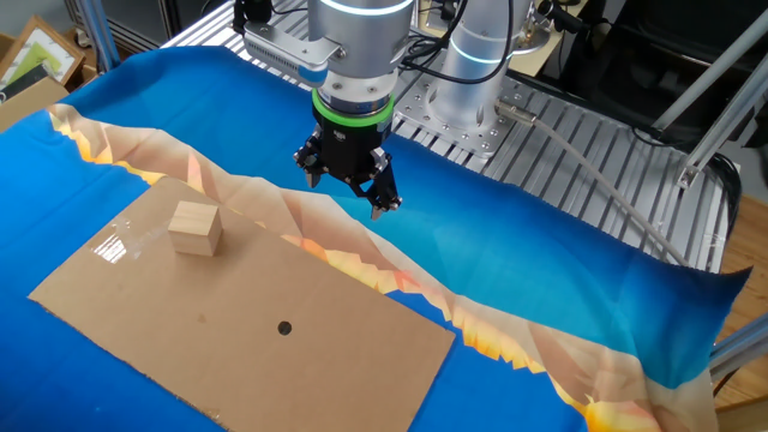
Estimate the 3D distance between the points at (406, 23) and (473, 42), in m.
0.530
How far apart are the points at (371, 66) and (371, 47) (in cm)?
2.2
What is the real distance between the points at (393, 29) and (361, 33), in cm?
3.0
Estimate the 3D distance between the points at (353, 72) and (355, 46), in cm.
3.0
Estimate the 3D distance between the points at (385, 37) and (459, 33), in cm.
56.4
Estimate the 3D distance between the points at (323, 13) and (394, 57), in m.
0.079
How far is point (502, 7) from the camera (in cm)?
93.1
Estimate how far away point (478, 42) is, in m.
0.990
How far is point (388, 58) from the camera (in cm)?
51.7
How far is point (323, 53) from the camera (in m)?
0.516
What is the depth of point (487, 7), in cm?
93.8
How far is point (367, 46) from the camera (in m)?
0.495
